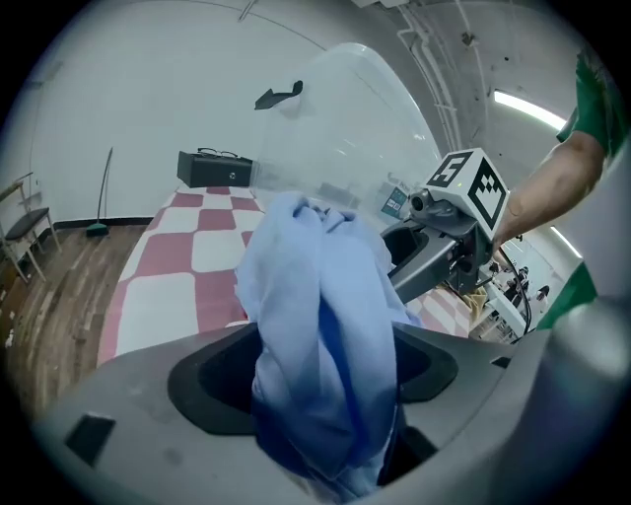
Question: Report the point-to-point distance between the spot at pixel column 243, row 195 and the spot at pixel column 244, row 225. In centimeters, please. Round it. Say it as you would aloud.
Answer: Eighteen centimetres.

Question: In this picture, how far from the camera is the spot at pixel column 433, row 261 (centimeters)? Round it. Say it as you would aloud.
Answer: Twelve centimetres.

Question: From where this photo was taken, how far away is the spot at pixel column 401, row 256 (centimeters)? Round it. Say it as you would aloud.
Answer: Nineteen centimetres.

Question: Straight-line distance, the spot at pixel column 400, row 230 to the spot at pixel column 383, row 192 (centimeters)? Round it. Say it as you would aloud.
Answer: Fourteen centimetres.

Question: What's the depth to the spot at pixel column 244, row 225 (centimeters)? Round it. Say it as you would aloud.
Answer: Twenty-five centimetres.

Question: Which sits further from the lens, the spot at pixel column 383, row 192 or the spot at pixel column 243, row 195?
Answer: The spot at pixel column 243, row 195.

